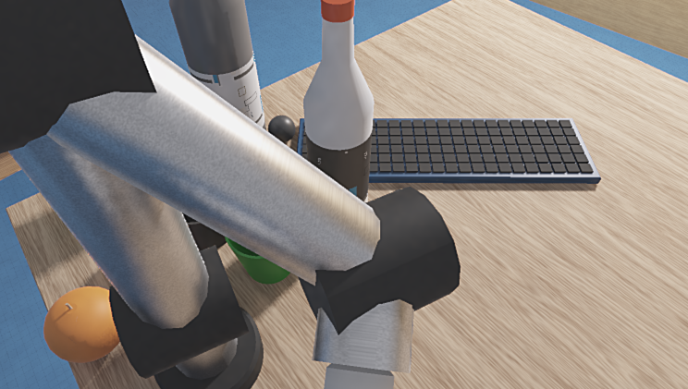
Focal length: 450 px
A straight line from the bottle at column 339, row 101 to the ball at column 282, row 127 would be twenty-five centimetres long.
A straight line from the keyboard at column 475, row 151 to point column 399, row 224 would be forty-two centimetres long.
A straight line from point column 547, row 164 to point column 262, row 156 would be fifty-four centimetres long.
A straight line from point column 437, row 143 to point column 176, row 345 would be forty-seven centimetres long.
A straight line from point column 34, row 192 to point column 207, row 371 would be one hundred seventy-one centimetres long.
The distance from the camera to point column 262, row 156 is twenty-four centimetres.
